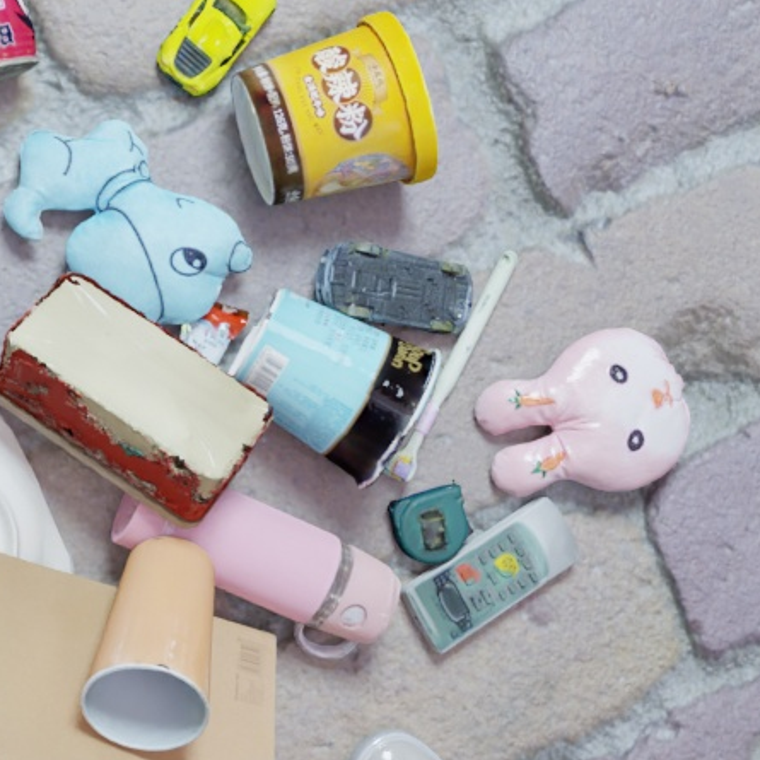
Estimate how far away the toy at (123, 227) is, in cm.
105.3
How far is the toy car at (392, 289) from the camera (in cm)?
111.8
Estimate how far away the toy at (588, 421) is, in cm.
115.6
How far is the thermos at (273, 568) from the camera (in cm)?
107.6
